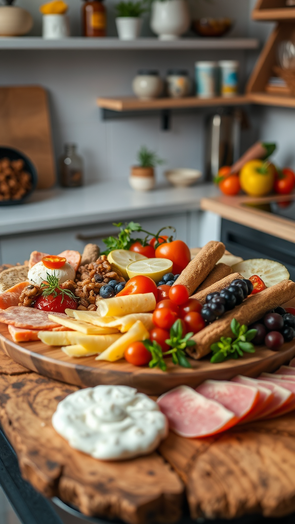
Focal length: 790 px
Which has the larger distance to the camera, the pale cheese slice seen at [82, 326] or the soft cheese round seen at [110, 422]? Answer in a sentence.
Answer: Measured from the camera, the farther of the pale cheese slice seen at [82, 326] and the soft cheese round seen at [110, 422] is the pale cheese slice.
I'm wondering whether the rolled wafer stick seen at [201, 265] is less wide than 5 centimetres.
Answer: yes
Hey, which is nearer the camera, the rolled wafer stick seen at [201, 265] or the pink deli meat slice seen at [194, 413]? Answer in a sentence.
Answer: Between the rolled wafer stick seen at [201, 265] and the pink deli meat slice seen at [194, 413], the one more in the foreground is the pink deli meat slice.
